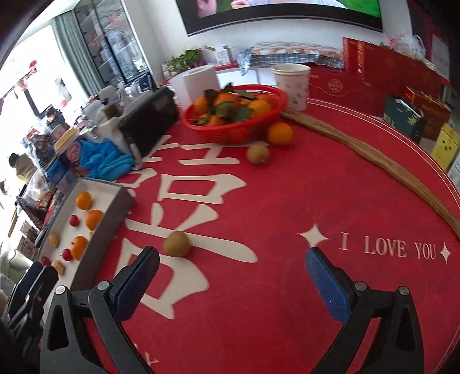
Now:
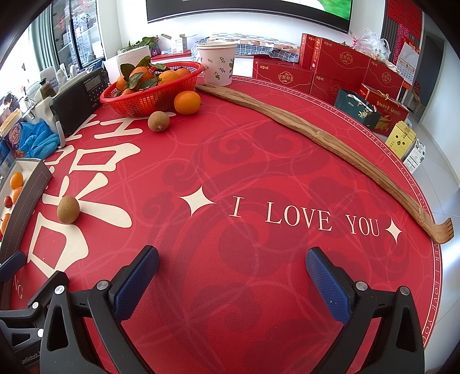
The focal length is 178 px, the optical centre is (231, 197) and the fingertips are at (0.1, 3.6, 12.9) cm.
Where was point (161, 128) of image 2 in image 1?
[264, 162]
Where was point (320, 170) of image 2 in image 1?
[399, 203]
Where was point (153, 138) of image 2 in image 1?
[255, 171]
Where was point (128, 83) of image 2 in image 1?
[214, 109]
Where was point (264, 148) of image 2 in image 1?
[356, 184]
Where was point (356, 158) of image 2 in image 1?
[421, 189]
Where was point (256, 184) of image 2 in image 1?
[355, 220]
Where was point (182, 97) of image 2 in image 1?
[277, 130]
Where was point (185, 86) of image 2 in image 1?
[276, 116]
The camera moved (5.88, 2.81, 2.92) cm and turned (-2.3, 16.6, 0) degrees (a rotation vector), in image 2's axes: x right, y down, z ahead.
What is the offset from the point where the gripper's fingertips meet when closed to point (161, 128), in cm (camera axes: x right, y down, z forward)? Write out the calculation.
Same point in image 1: (264, 162)
Lens distortion: too large to triangulate
Estimated depth ≈ 18.3 cm
Right of the camera ≈ -8.1 cm
Down from the camera ≈ -7.9 cm
From the fingertips = (right, down, depth) - fingertips = (-8.1, -7.9, 18.3) - (0.1, 3.6, 12.9) = (-8.2, -11.5, 5.4) cm
If I closed now, would that point be between the fingertips? no
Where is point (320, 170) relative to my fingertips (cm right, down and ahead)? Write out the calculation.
Same point in image 1: (399, 203)
Lens distortion: too large to triangulate
Estimated depth ≈ 16.1 cm
Right of the camera ≈ 8.9 cm
Down from the camera ≈ -2.7 cm
From the fingertips = (right, down, depth) - fingertips = (8.9, -2.7, 16.1) - (0.1, 3.6, 12.9) = (8.8, -6.3, 3.2) cm
If I closed now, would that point be between the fingertips? no
